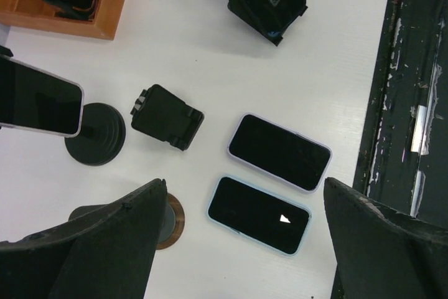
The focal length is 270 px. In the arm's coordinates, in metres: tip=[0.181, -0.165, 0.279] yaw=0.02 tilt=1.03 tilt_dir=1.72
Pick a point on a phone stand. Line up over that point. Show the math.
Phone stand: pixel (94, 147)
Going straight down, the gripper lands at: (282, 186)
Offset right in the picture ≈ -0.317 m
Offset up in the picture ≈ 0.066 m
Picture right, in the arm's axes = (cos(yaw), sin(yaw)) = (cos(0.02), sin(0.02)) = (1.000, 0.020)
Picture up, in the arm's axes = (-sin(yaw), cos(yaw)) = (-0.020, 1.000)
Move = offset right × picture right + offset up × picture up = -0.317 × (1.000, 0.020) + 0.066 × (-0.020, 1.000) = (-0.318, 0.060) m
New position = tip + move = (0.181, -0.165) + (-0.318, 0.060) = (-0.137, -0.105) m
Distance to move = √((-0.318)² + 0.060²) = 0.324 m
Lined up before the move (within 0.02 m)? 0.324 ≥ 0.02, so no
